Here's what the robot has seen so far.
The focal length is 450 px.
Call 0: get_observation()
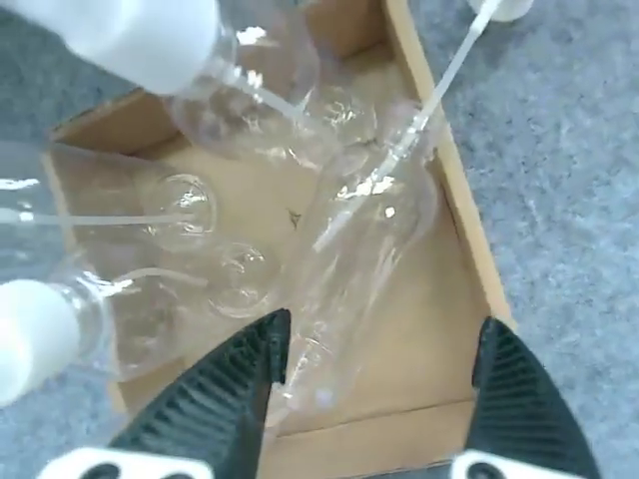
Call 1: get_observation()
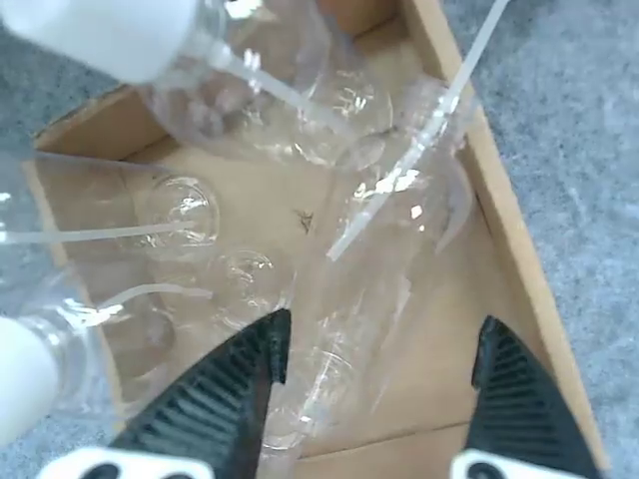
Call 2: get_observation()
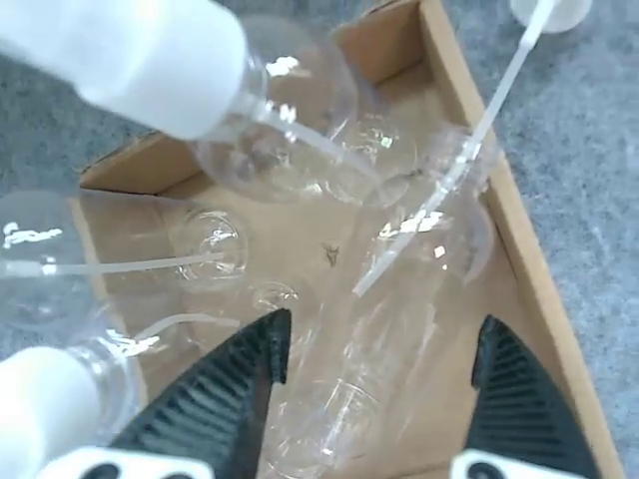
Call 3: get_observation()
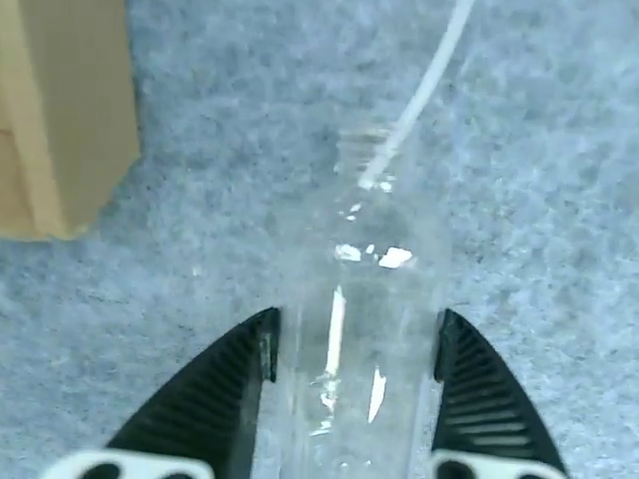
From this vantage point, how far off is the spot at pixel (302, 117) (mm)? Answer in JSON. {"value_mm": 112}
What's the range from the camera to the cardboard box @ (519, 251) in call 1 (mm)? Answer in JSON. {"value_mm": 117}
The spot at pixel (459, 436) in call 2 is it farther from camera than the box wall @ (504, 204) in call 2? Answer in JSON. {"value": true}
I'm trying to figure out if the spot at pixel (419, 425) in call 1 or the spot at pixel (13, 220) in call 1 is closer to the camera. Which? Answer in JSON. {"value": "spot at pixel (13, 220) in call 1"}
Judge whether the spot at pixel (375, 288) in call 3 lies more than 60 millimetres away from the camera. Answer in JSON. {"value": true}
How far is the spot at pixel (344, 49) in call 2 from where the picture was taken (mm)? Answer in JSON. {"value_mm": 144}
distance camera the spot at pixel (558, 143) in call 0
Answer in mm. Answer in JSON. {"value_mm": 166}
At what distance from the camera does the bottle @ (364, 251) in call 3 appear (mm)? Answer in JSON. {"value_mm": 124}
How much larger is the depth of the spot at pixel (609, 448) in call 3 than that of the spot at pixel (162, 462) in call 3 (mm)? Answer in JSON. {"value_mm": 104}
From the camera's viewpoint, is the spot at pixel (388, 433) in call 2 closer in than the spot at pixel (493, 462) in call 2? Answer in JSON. {"value": false}
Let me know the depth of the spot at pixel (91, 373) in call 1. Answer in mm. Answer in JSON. {"value_mm": 98}
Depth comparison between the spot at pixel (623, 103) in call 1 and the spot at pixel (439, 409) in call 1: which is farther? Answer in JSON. {"value": "spot at pixel (439, 409) in call 1"}
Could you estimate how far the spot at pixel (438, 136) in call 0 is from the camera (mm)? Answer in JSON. {"value_mm": 137}
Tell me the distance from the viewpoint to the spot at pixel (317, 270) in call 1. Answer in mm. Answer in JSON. {"value_mm": 178}
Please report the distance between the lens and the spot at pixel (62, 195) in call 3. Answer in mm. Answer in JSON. {"value_mm": 82}
